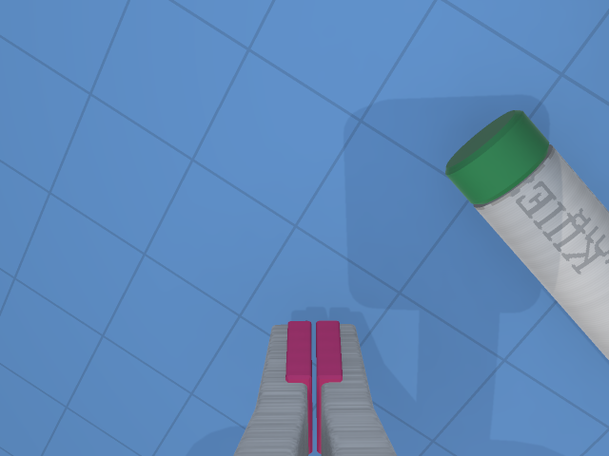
In this picture, the marker near (x=589, y=264) is left of the gripper or right? Right
What distance lies between the point at (x=395, y=268) and the tips of the gripper? 2.8 cm
How far would my fingertips travel in a straight line to get to the point at (x=155, y=214)? 5.3 cm
